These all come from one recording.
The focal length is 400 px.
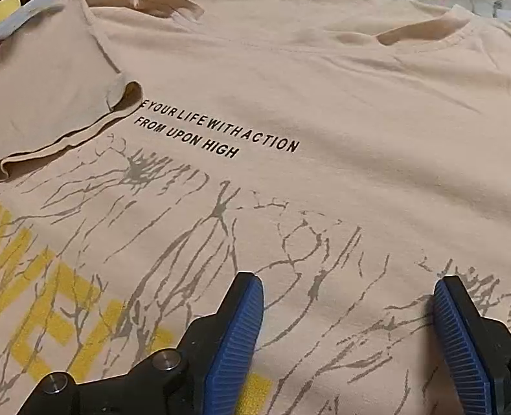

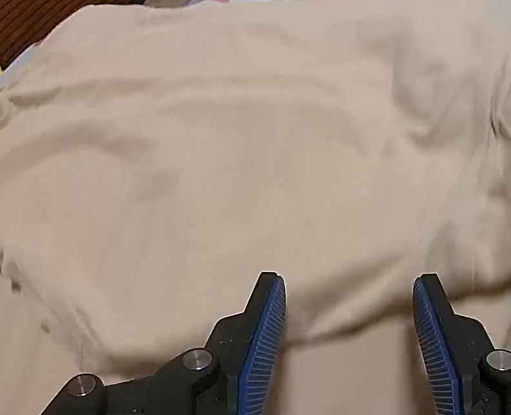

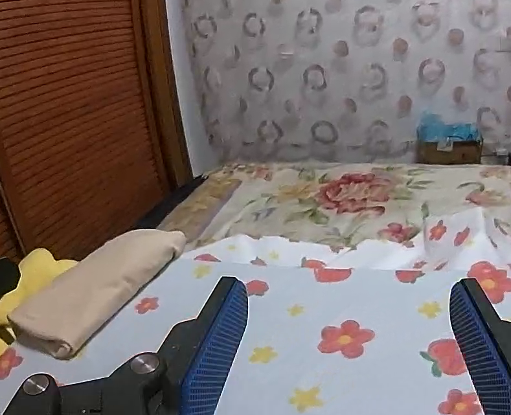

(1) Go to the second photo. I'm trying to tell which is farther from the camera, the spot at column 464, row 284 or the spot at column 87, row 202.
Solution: spot at column 87, row 202
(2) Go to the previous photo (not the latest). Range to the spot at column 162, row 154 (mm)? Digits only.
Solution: 168
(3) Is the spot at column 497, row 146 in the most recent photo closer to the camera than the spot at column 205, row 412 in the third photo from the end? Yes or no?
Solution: no
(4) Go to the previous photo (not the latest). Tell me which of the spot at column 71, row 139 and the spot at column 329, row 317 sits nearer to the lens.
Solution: spot at column 329, row 317
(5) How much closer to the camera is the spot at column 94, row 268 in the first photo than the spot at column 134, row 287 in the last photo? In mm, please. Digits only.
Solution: 355
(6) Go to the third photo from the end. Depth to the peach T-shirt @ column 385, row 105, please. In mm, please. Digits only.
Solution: 183
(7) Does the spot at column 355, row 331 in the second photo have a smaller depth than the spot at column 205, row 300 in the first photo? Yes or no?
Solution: yes
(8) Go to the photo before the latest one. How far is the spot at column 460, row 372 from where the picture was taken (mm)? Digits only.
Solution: 65
